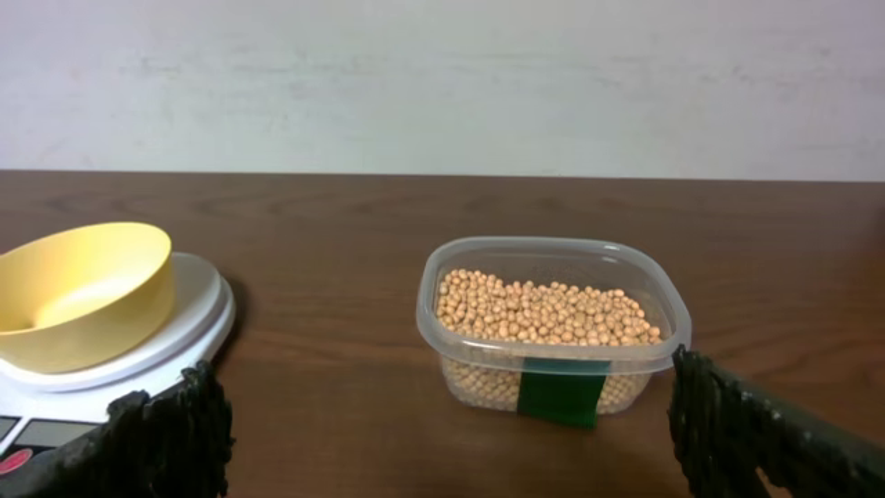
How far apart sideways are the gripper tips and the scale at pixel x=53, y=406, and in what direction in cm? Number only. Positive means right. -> -23.5
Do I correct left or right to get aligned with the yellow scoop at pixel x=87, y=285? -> left
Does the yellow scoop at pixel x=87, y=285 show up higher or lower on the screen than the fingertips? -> higher
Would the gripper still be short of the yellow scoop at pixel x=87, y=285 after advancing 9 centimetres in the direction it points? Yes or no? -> yes
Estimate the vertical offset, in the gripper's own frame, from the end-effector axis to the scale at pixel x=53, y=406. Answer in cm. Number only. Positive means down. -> 13.0
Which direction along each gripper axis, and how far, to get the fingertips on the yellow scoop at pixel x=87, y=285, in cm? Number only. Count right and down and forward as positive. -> (-25.6, 8.9, 20.8)
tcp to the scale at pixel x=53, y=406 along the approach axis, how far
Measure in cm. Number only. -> 13.2
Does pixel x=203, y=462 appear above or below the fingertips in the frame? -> below
